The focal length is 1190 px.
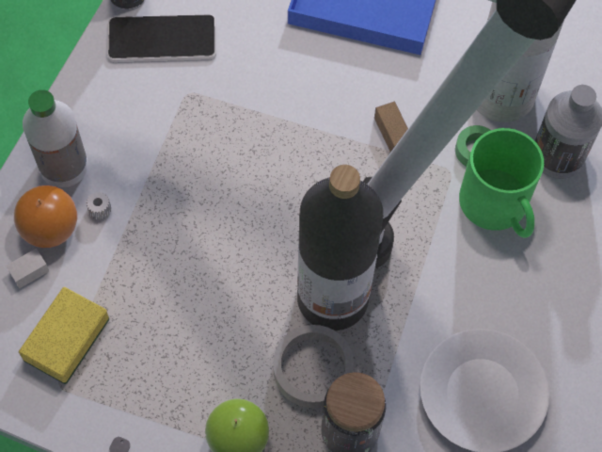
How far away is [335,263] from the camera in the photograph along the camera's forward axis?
125.2cm

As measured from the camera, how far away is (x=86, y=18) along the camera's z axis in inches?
96.90

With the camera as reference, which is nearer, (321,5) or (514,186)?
(514,186)

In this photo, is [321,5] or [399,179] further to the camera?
[321,5]

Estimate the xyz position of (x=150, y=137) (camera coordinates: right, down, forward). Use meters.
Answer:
(-0.195, -0.114, 1.545)

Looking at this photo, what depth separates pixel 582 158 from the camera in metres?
1.491

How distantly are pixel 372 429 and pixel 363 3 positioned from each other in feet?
2.092

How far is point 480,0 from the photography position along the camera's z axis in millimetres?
1646

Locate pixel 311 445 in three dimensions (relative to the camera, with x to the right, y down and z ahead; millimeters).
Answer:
(12, 253, 1373)

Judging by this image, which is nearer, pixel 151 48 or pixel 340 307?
pixel 340 307

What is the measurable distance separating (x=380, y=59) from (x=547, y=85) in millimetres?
226

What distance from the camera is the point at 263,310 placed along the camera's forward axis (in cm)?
144.4

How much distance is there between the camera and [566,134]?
1.435 meters

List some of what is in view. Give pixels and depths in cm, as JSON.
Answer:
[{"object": "phone", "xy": [162, 38], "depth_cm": 160.2}, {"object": "bottle", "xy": [569, 131], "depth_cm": 143.3}]

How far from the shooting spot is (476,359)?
1.417m

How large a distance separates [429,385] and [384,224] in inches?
7.73

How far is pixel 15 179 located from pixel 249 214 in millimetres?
303

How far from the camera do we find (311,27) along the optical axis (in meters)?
1.618
